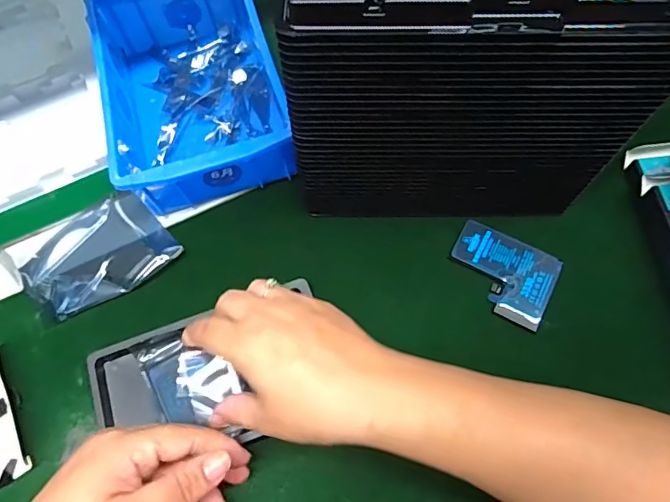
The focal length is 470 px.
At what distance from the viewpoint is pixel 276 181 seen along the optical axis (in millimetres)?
383

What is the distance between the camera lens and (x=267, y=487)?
11.90 inches

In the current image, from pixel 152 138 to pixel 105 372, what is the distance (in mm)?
194

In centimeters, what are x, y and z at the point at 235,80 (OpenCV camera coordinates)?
(-8.8, -15.2, 41.9)

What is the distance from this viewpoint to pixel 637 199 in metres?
0.358

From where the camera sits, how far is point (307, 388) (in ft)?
0.789

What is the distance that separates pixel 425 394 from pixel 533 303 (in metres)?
0.142

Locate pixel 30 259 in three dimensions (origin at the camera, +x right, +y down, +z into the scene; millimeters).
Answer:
(-239, 6, 371)

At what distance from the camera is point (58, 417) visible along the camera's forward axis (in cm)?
32.5

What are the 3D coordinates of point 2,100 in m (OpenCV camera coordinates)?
(-0.298, -0.135, 0.423)

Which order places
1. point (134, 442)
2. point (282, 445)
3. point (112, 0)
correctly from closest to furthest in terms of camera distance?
point (134, 442) → point (282, 445) → point (112, 0)

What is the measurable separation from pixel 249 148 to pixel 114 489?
21.6cm

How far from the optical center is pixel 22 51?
1.474 ft

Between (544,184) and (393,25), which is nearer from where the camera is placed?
(393,25)

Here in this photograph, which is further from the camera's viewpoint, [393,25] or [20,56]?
[20,56]

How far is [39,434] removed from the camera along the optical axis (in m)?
0.320

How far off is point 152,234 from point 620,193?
367 millimetres

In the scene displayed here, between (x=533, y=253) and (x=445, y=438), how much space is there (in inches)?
6.99

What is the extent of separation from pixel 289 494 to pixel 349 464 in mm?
42

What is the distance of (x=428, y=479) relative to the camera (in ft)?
0.982

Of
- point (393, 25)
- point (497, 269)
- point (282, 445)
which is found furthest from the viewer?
point (497, 269)

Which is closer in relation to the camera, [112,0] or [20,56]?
[112,0]

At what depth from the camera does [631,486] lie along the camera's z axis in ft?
0.746
